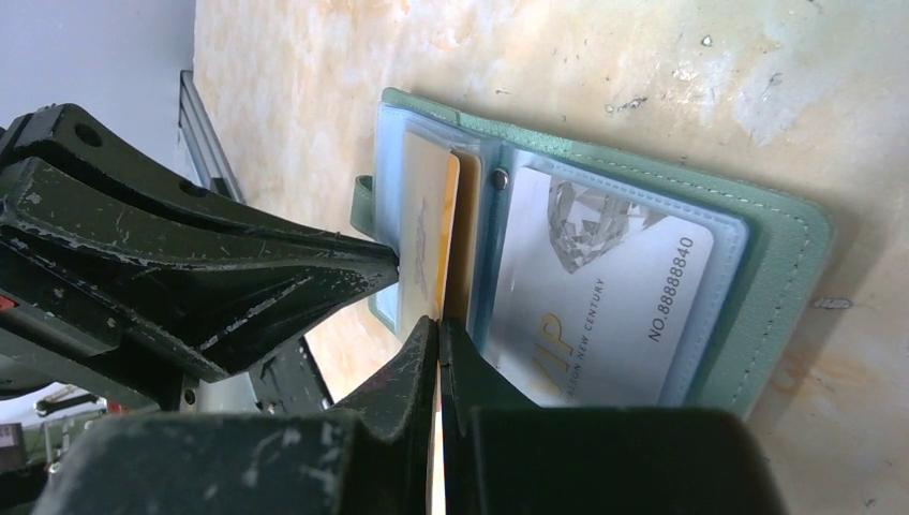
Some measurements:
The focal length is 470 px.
Operator: Relative to the gripper, is the silver card @ 612,290 on the left?
Robot: no
Operator: Forward gap along the gripper's axis between gripper tips and the credit card @ 429,224?
Robot: 29 millimeters
Operator: Determine the left-right offset of the credit card @ 429,224 from the fingertips.
Robot: left: 4 millimeters
